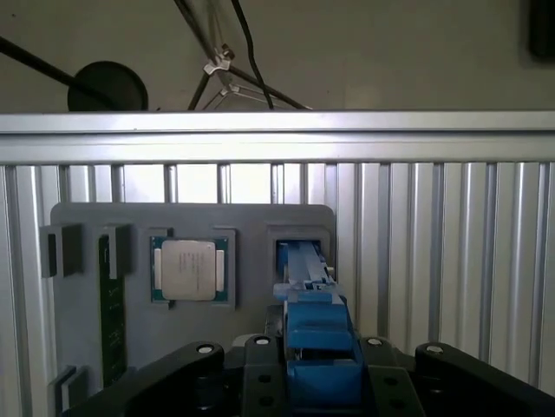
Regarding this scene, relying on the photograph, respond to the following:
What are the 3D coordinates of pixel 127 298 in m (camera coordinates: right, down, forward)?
(-0.107, 0.061, 0.245)

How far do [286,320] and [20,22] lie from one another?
1.336 m

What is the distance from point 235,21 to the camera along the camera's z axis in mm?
1031

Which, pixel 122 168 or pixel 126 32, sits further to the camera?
pixel 126 32

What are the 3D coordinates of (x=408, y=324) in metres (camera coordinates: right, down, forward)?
(0.099, 0.084, 0.258)

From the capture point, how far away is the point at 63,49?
1025 millimetres

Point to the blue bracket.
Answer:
[314,326]

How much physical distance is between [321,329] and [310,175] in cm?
15.7

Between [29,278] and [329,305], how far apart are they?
0.243 m

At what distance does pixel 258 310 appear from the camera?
244 mm

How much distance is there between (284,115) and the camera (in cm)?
24.9

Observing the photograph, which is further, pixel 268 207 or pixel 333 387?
pixel 268 207

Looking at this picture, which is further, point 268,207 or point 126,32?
point 126,32

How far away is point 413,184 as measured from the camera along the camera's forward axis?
0.839ft

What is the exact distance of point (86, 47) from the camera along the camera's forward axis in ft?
3.362

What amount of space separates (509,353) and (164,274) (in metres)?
0.265

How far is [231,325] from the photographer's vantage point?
0.806 feet

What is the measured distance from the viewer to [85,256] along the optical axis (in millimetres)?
241
